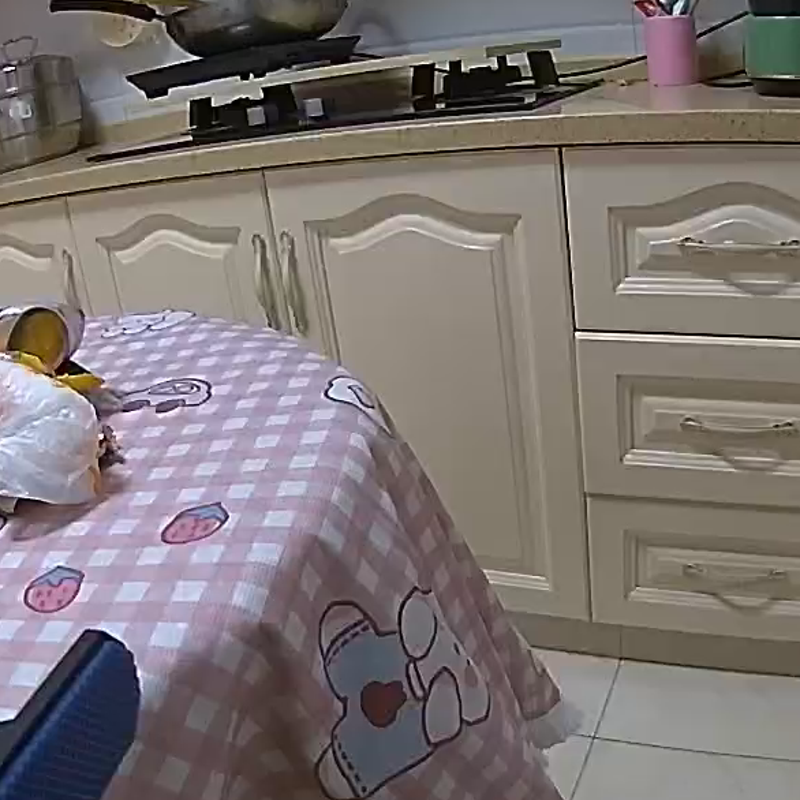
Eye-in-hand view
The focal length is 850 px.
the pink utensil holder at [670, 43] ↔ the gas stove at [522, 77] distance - 235mm
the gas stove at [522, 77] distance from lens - 1214mm
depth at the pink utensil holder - 1186mm
